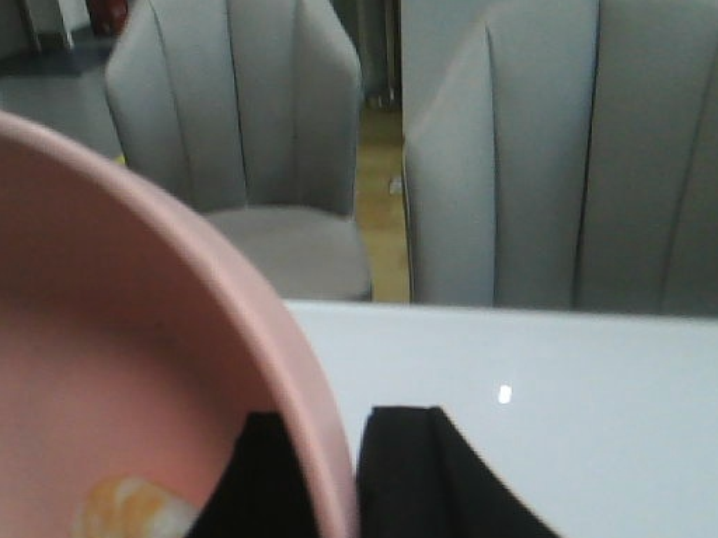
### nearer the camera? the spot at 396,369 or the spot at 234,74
the spot at 396,369

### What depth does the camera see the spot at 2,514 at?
15.3 cm

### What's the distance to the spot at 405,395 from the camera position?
48.0 cm

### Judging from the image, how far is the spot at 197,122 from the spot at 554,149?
76.9 cm

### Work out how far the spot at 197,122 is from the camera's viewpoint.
142.4 cm

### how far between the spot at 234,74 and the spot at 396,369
107.6 cm

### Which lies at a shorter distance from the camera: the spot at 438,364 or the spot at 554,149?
the spot at 438,364

